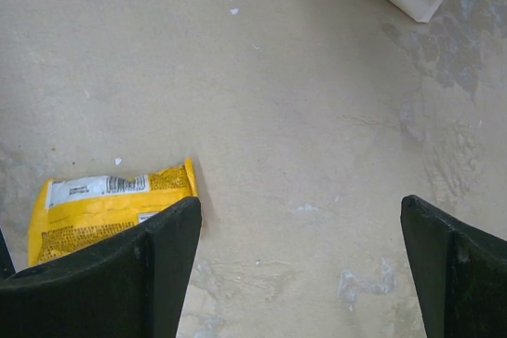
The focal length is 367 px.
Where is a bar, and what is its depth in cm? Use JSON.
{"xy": [101, 206], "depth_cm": 26.8}
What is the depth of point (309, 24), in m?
0.340
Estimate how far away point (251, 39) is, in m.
0.328
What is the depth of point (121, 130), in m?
0.302
